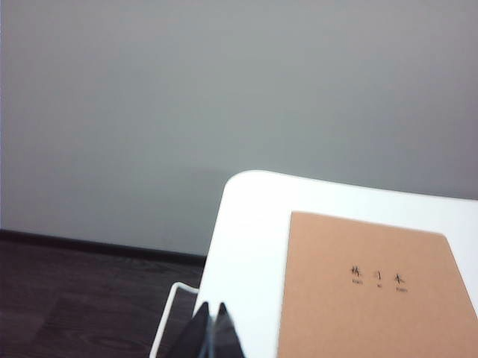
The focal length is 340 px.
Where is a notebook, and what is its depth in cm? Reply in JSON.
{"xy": [374, 290], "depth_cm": 33.0}
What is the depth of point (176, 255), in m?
1.131
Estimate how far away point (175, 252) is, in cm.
112.9
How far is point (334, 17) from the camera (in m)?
0.643
